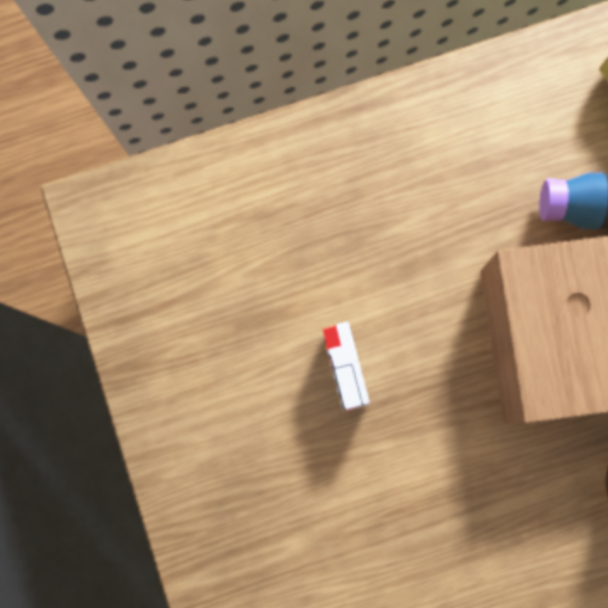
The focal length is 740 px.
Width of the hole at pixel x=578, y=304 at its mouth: 0.7 inches
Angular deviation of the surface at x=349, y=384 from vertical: 90°
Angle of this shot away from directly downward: 10°
